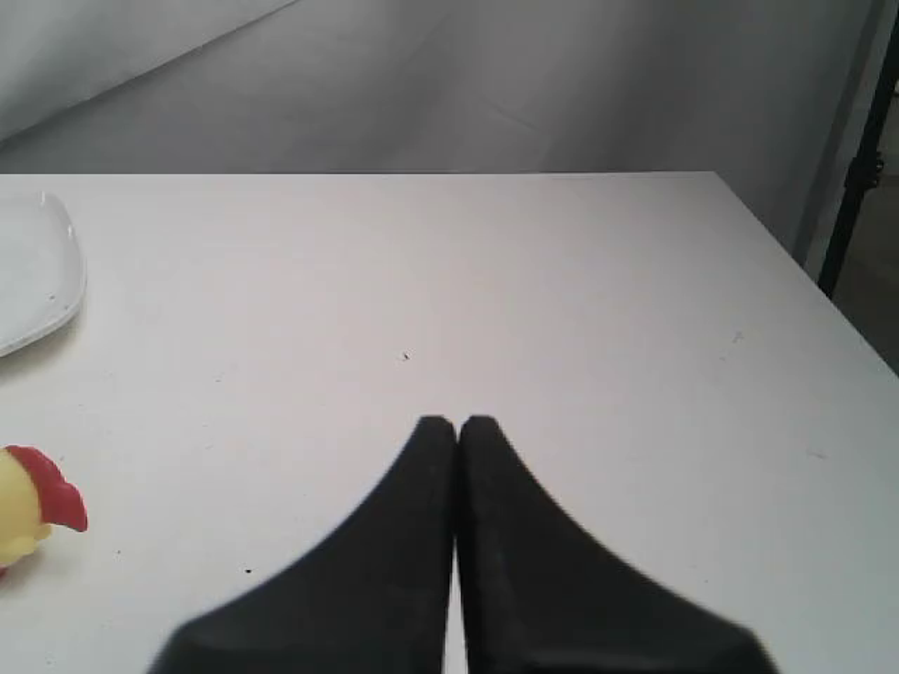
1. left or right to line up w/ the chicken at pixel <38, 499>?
Left for the chicken at pixel <38, 499>.
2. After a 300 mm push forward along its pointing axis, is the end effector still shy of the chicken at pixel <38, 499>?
no
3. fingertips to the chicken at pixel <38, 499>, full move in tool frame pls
You'd move 166 mm to the left, 97 mm down and 139 mm forward.
